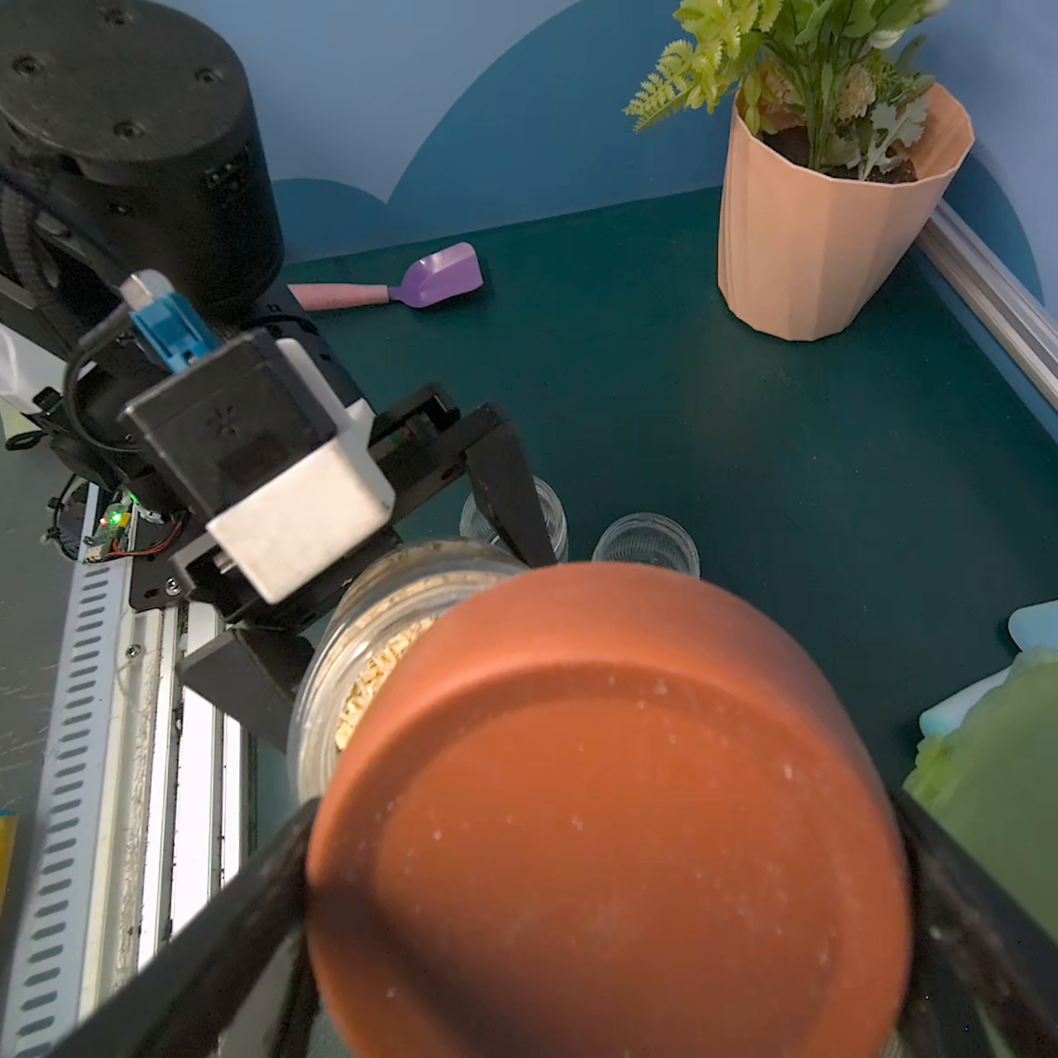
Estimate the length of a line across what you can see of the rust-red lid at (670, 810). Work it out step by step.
Physical size ≈ 7.1 cm
Edge pixels: (321, 810), (890, 810)
Size in pixels = 890 - 321 = 569 px
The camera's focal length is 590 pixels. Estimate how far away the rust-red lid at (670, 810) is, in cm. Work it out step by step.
Distance from the camera = focal length × physical size / size in pixels = 590 × 7.1 / 569 = 7.4 cm
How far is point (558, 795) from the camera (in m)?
0.07
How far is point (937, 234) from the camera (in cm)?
61.0
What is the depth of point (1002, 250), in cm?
57.8
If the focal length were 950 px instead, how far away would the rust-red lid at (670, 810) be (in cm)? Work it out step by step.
Distance from the camera = focal length × physical size / size in pixels = 950 × 7.1 / 569 = 11.9 cm
